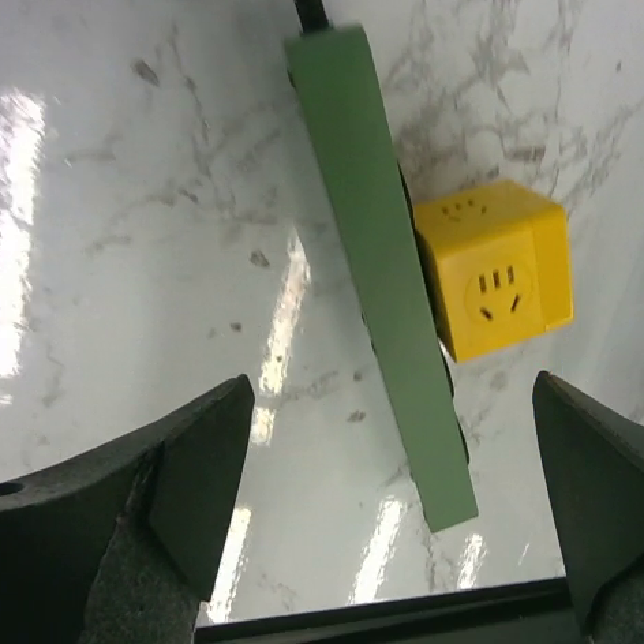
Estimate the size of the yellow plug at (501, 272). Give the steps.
Physical size ~ 7.5 cm
Opposite edges: (483, 188), (516, 341)
Apparent size = sqrt((516 - 483)**2 + (341 - 188)**2) = 157 px
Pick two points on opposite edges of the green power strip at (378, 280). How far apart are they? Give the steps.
Physical size ~ 2.6 cm
Opposite edges: (356, 286), (420, 271)
Apparent size = sqrt((420 - 356)**2 + (286 - 271)**2) = 66 px
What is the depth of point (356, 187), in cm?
19.3
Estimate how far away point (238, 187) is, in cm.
22.9
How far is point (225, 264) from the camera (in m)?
0.238
